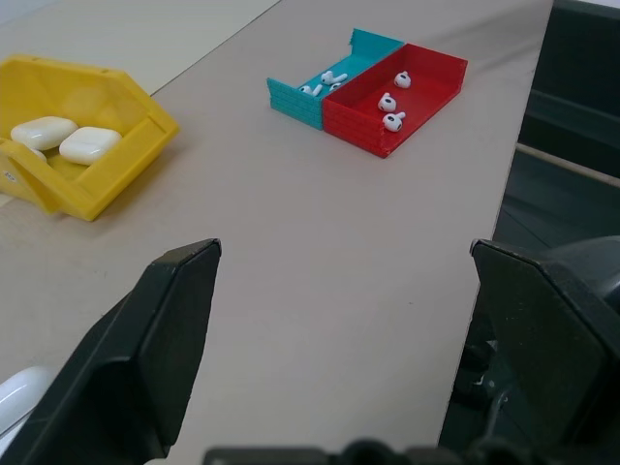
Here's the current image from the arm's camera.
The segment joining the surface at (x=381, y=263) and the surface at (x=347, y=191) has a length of 7 centimetres.
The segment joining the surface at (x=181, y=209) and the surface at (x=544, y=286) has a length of 27 centimetres.
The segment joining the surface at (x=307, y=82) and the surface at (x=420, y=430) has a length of 35 centimetres.
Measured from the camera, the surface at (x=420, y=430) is 19 centimetres away.
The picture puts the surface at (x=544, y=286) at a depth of 7 centimetres.
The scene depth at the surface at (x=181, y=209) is 30 centimetres.
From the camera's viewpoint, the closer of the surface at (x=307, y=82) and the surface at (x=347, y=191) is the surface at (x=347, y=191).
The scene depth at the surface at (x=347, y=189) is 30 centimetres.
